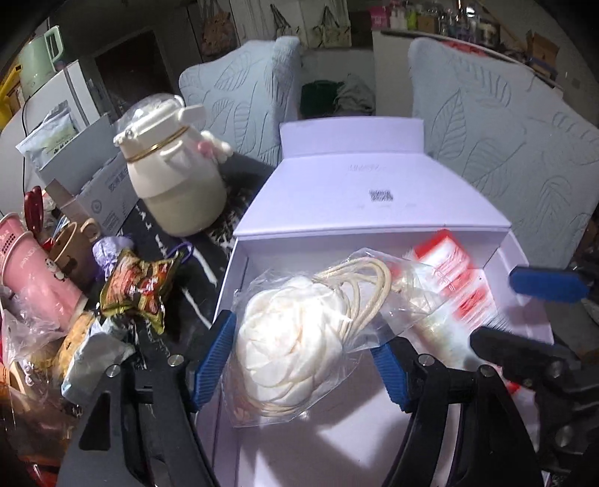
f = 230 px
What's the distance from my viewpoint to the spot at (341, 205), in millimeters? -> 171 mm
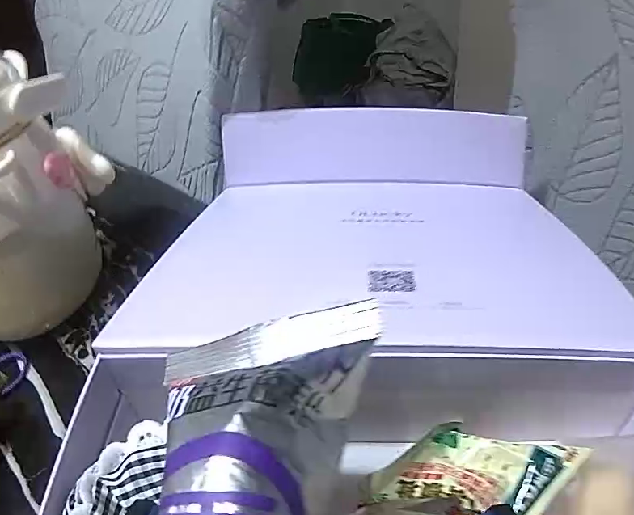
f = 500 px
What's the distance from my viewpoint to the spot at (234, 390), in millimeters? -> 107 mm
